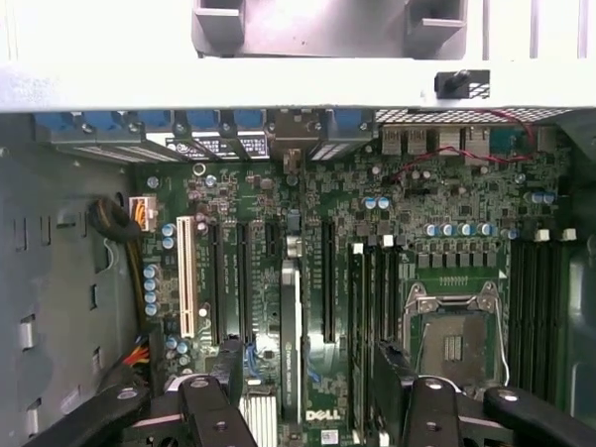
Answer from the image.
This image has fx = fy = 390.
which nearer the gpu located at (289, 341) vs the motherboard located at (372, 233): gpu
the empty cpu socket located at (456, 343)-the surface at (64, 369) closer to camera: surface at (64, 369)
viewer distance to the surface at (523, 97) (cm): 13.8
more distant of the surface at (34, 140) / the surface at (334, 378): surface at (334, 378)
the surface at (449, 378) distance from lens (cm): 29.9
